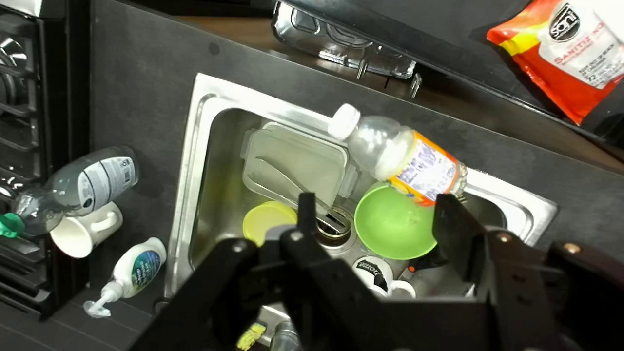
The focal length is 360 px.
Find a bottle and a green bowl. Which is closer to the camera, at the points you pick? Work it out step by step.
Bottle: at (89, 182), depth ≈ 53.5 cm
Green bowl: at (393, 221), depth ≈ 66.0 cm
Depths: 53.5 < 66.0
Closer to the camera: bottle
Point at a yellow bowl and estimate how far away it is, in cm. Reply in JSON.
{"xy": [271, 215], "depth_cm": 72.0}
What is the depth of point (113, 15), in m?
0.543
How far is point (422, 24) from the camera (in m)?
0.478
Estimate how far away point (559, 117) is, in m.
0.463
